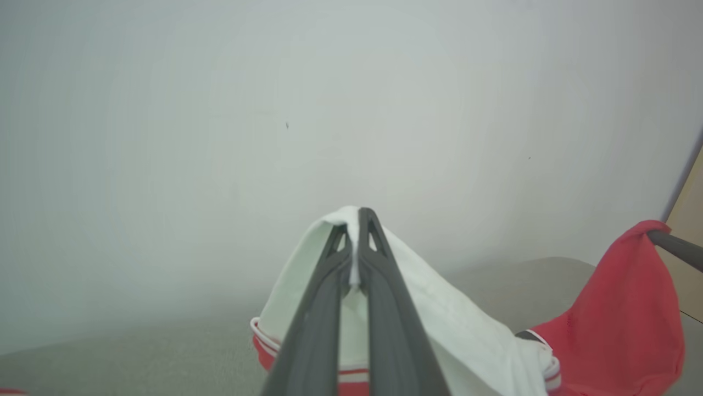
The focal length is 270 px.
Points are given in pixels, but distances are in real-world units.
distance from point (289,182) to point (398,67)? Straight line: 28.4 cm.
distance from point (315,41) to point (77,166)? Straight line: 40.0 cm.
distance from point (612,194) to point (128,88)? Straight line: 124.4 cm.
What's the z-distance of point (612,194) from the camera? That's 81.8 cm.
Compute the depth of point (122,20) in camera coordinates. It's 32.8 cm away.
what depth is point (77,166) at Roughly 36.4 cm.
what depth is point (128,88) at About 35.5 cm.
Estimate how far from the lens point (289,182) is. Roughly 47.4 cm from the viewpoint.
